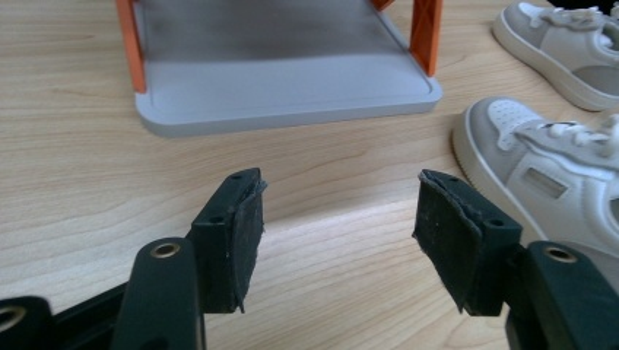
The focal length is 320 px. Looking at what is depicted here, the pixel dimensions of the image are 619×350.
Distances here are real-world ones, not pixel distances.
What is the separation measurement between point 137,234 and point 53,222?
0.042 meters

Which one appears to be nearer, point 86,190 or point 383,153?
point 86,190

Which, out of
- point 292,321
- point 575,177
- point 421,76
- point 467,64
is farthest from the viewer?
point 467,64

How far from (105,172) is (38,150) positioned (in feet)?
0.131

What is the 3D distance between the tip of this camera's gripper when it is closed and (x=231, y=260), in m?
0.051

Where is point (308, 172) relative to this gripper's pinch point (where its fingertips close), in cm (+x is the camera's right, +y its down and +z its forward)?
(-1.0, -0.9, 9.8)

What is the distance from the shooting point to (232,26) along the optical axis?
27.2 cm

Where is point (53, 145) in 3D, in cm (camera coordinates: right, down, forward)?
(-15.0, -1.8, 18.4)

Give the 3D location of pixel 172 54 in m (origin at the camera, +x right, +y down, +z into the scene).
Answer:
(-0.102, -0.090, 0.236)

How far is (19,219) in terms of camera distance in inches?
6.21

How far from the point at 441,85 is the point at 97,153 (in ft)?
0.942

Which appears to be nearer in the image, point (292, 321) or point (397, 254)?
point (292, 321)

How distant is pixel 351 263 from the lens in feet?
0.596

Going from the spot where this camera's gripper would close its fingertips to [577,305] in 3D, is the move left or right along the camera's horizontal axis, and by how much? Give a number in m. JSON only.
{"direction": "right", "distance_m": 0.034}

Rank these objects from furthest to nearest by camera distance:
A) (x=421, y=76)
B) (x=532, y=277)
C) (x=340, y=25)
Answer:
(x=340, y=25)
(x=421, y=76)
(x=532, y=277)

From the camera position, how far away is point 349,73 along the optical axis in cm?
26.5

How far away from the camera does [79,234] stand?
0.525 ft

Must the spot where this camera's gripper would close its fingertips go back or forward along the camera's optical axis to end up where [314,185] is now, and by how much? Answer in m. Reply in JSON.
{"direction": "forward", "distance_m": 0.093}

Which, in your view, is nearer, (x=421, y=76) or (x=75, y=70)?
(x=75, y=70)

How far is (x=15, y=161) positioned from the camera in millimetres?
174

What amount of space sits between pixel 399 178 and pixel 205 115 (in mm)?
139

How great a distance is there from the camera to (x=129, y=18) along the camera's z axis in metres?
0.189

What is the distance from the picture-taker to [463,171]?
0.243 meters

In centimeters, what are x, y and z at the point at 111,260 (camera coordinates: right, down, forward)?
(-9.8, 4.2, 15.6)

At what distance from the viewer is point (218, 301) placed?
0.239ft

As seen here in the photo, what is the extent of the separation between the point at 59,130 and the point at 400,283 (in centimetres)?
22.2

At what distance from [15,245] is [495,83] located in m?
0.397
